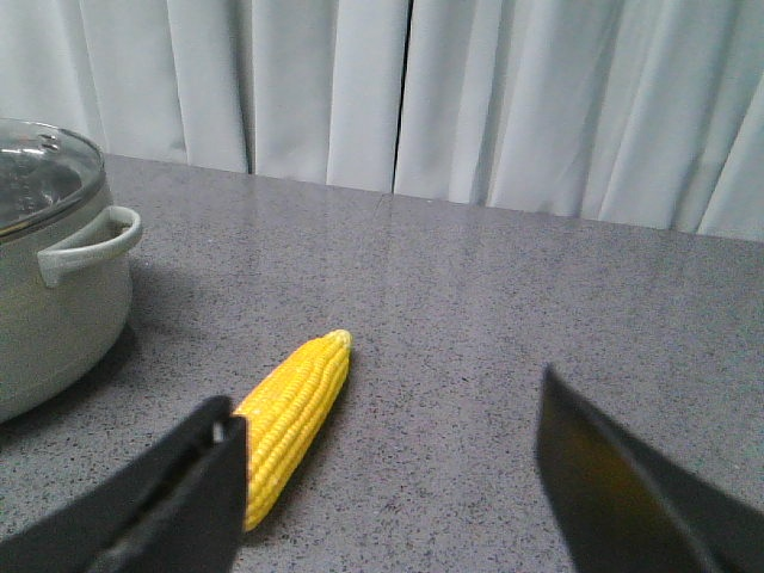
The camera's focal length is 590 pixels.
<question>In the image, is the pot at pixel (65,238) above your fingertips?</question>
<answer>Yes.</answer>
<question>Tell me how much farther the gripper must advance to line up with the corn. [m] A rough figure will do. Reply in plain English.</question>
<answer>0.20 m from the fingertips.</answer>
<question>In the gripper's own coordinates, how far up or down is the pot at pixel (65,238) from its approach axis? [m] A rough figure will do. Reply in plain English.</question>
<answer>Move 0.04 m down.</answer>
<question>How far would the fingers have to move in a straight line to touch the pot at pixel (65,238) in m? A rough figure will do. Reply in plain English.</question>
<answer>Distance is 0.31 m.</answer>
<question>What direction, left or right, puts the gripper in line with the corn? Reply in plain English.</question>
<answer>Pretty sure it's left.</answer>
